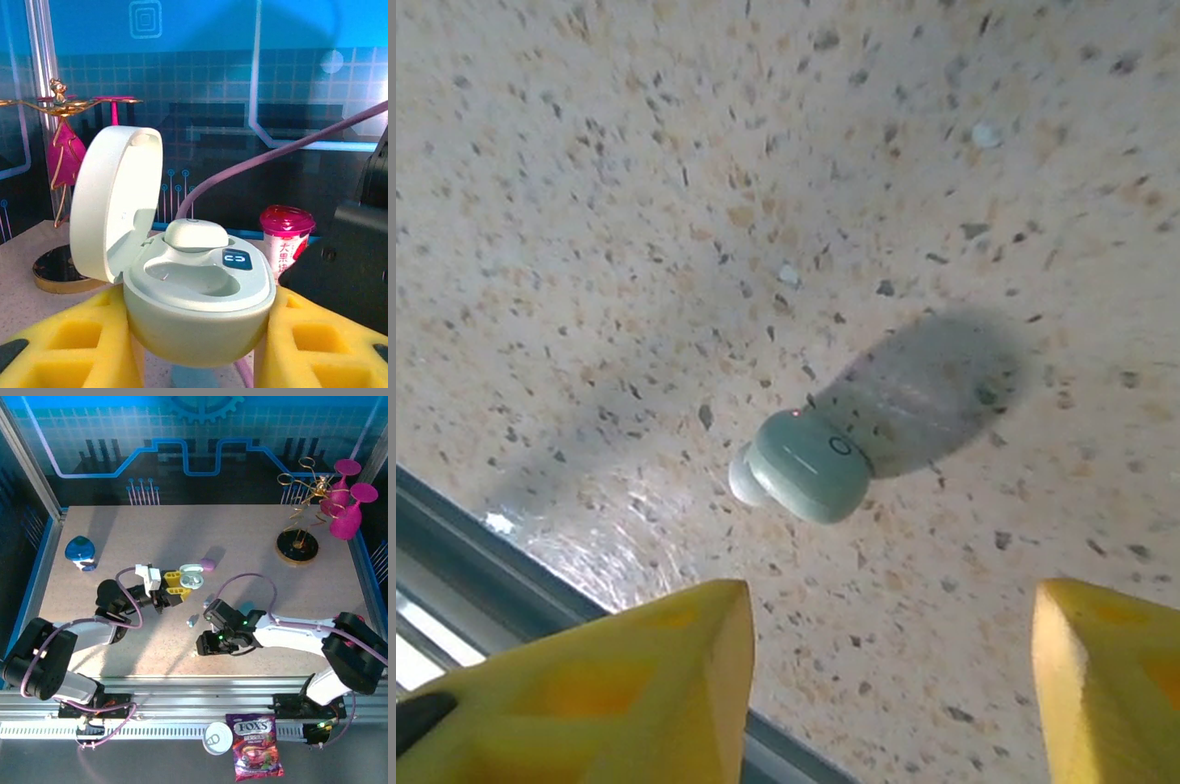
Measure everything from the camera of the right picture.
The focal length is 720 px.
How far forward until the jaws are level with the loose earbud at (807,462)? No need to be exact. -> Approx. 3 cm
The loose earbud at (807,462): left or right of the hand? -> Left
